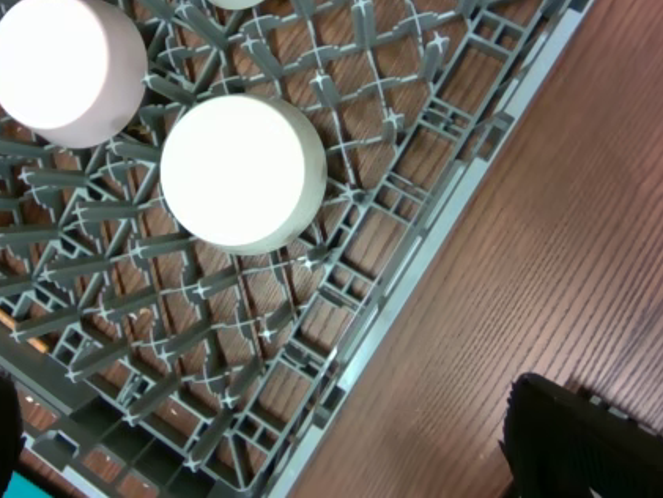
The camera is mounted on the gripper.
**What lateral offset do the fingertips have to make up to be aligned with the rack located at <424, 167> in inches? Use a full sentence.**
For the fingers to line up with the rack located at <424, 167>, the hand should shift 4.8 inches to the right.

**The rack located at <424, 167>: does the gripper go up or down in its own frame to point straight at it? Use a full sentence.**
In gripper coordinates, the vertical direction toward the rack located at <424, 167> is down.

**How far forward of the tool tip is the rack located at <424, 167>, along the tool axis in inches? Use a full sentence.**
Along the gripper's pointing direction, the rack located at <424, 167> lies ahead of the fingertips by 11.7 inches.

